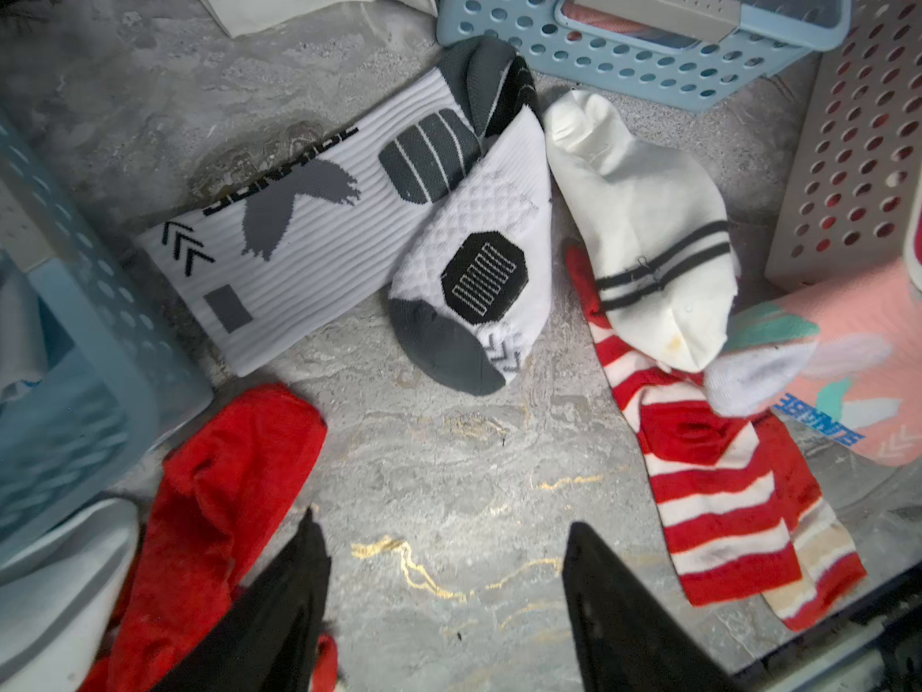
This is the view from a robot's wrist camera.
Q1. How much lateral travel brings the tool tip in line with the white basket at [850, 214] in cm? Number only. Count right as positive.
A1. 24.3

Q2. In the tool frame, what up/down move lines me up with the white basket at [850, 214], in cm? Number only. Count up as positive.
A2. 4.0

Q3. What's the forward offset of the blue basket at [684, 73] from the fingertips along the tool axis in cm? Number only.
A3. 21.0

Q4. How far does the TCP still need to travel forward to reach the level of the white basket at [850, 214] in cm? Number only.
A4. 17.5

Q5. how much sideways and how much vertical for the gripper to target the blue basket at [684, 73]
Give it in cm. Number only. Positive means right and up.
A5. 14.3, 11.1

